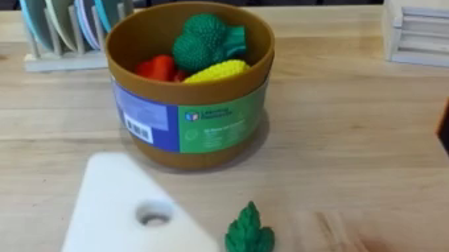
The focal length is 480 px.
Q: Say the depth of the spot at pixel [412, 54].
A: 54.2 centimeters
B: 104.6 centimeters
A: A
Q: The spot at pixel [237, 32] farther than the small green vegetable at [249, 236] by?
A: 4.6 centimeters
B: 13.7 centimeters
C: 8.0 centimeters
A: C
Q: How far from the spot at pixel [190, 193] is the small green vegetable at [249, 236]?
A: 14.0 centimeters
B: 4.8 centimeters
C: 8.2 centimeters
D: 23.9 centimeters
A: C
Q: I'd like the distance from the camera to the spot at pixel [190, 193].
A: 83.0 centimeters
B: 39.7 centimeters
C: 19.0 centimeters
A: B
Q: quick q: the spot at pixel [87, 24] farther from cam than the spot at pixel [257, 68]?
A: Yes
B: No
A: A
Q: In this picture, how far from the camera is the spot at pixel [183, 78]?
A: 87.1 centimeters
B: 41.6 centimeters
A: B
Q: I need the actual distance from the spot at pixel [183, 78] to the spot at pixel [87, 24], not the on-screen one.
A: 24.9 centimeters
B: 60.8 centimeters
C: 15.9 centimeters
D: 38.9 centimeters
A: C
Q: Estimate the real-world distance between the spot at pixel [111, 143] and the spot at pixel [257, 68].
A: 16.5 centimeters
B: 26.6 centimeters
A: A
